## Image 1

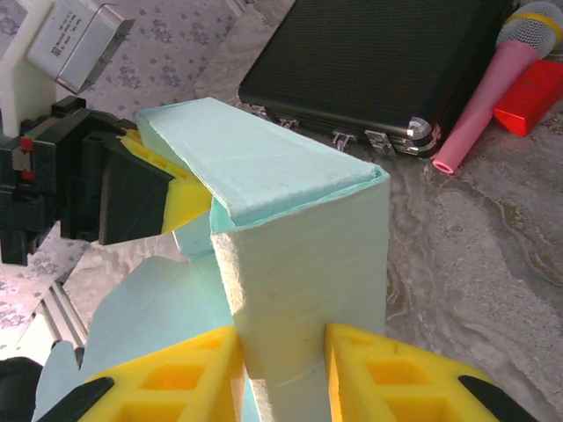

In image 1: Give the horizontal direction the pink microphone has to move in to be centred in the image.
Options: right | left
left

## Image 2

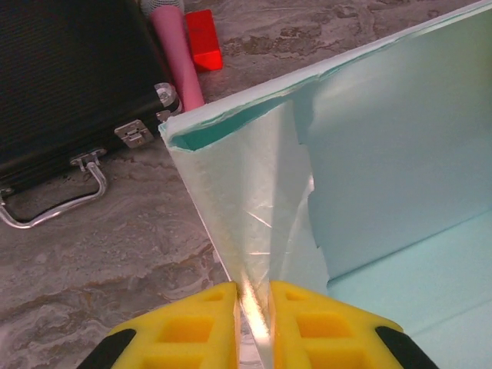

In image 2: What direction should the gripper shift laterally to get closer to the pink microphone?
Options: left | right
left

